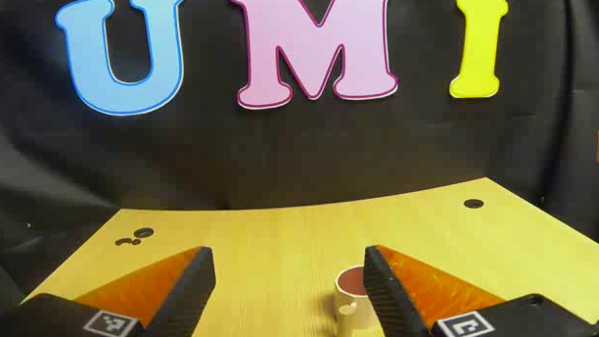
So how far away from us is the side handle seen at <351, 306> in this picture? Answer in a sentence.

The range from the camera to the side handle seen at <351, 306> is 0.376m.

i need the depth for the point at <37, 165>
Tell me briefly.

From the lens, the point at <37, 165> is about 0.615m away.

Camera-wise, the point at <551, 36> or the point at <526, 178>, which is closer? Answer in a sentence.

Comparing how far the point at <551, 36> and the point at <526, 178> are from the camera, the nearer is the point at <551, 36>.

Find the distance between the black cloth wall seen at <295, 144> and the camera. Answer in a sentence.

The black cloth wall seen at <295, 144> sits 0.718m from the camera.

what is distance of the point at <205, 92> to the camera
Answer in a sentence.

From where the picture was taken, the point at <205, 92> is about 0.635m away.

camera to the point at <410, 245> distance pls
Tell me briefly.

The point at <410, 245> lies at roughly 0.606m from the camera.

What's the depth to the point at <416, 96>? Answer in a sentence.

The point at <416, 96> has a depth from the camera of 0.675m.

